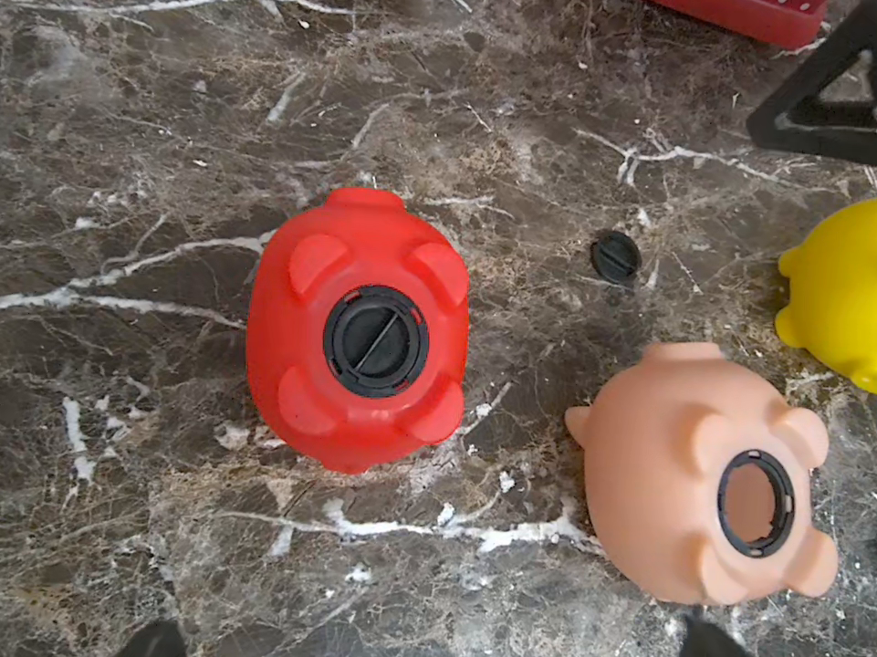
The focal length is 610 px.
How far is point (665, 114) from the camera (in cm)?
47.1
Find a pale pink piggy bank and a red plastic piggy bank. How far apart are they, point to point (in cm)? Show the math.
Pale pink piggy bank: at (703, 456), depth ≈ 26.8 cm
Red plastic piggy bank: at (356, 342), depth ≈ 25.3 cm
Difference in the image plane ≈ 15.7 cm
Depth difference = 26.8 - 25.3 = 1.5 cm
Total distance = sqrt(difference in the image plane^2 + depth difference^2) = sqrt(15.7^2 + 1.5^2) = 15.8 cm
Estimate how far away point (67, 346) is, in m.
0.309
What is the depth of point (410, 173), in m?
0.394
